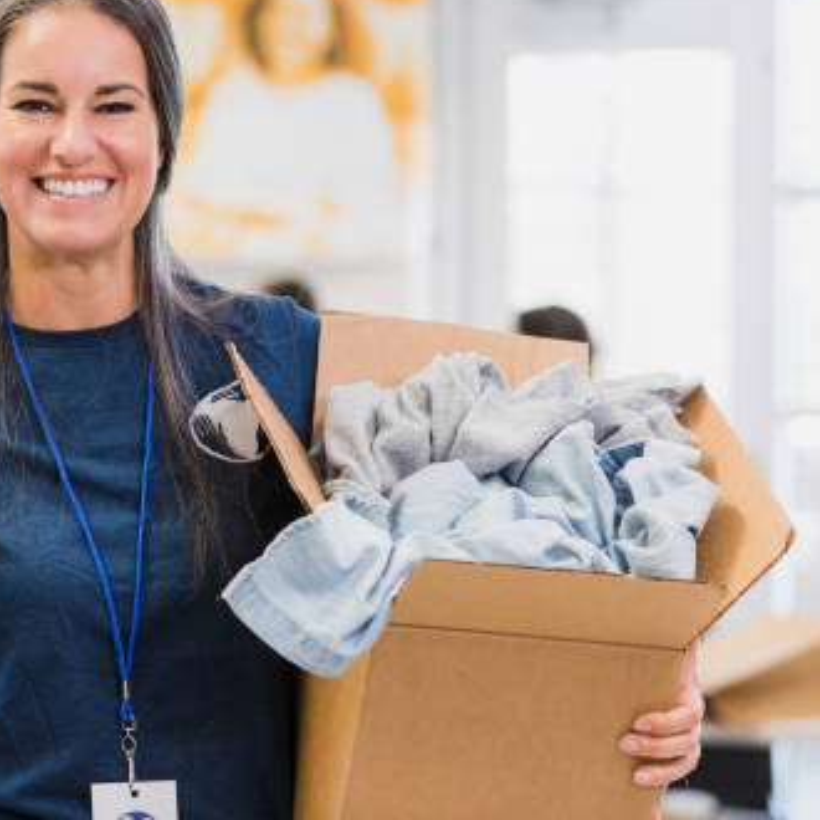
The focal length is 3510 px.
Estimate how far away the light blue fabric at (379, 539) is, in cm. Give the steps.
Edges: (232, 614), (701, 477)
True span ≈ 32.9 cm
Span in the image = sqrt((701 - 232)^2 + (614 - 477)^2) = 489 px
Depth = focal length * true span / span in the image = 3510 * 32.9 / 489 = 236.2 cm
